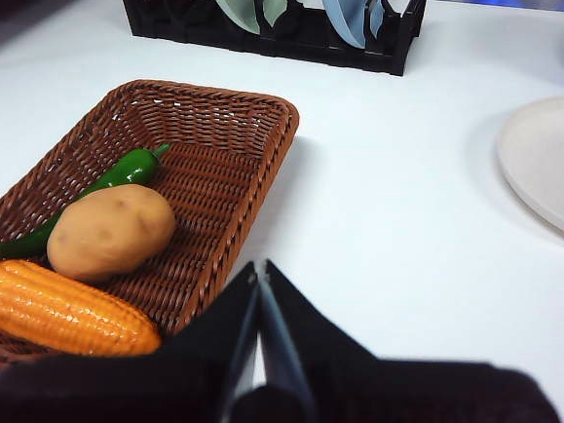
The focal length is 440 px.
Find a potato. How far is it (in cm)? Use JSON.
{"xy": [106, 233], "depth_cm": 30.1}
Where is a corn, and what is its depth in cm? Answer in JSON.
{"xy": [45, 308], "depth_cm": 27.7}
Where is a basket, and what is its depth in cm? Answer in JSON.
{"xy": [229, 137], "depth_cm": 43.0}
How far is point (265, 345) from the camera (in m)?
0.12
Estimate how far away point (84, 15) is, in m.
0.73
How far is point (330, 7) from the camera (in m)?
0.48
